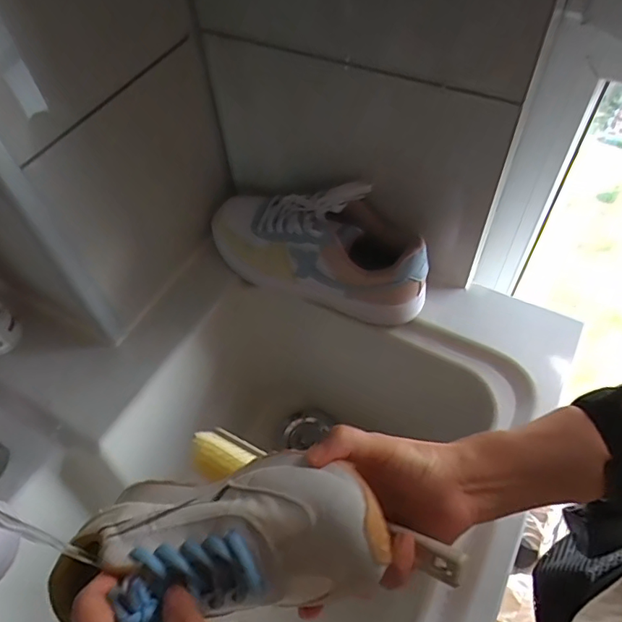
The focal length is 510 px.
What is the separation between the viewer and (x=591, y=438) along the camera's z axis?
32.5cm

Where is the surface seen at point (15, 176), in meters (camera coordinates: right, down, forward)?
(-0.207, -0.094, 0.356)

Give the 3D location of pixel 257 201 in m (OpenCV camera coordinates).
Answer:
(-0.060, -0.122, 0.567)

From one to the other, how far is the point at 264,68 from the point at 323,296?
0.22m

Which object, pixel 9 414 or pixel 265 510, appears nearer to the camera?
pixel 265 510

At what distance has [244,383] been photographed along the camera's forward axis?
725 millimetres

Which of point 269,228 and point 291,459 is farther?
point 269,228

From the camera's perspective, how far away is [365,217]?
0.50 meters

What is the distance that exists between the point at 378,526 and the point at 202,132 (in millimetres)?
414

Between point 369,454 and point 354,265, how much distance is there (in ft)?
0.67

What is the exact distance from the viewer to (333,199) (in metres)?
0.49

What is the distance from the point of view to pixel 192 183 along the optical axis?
0.54 metres

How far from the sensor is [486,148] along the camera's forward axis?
0.45m

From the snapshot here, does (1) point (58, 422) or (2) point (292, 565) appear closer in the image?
(2) point (292, 565)

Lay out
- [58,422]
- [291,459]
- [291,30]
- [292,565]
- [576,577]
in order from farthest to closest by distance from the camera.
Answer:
[58,422] > [291,30] > [576,577] > [291,459] > [292,565]

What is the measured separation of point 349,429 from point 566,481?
143 millimetres

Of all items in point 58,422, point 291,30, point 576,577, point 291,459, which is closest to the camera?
point 291,459

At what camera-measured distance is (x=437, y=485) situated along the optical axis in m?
0.33

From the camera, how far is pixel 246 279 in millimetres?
558

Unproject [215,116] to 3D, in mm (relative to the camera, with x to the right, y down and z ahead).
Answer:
(-98, -200, 522)

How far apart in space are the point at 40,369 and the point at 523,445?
1.451ft

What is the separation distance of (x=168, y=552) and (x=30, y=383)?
28.0cm

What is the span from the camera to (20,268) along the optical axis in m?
0.49
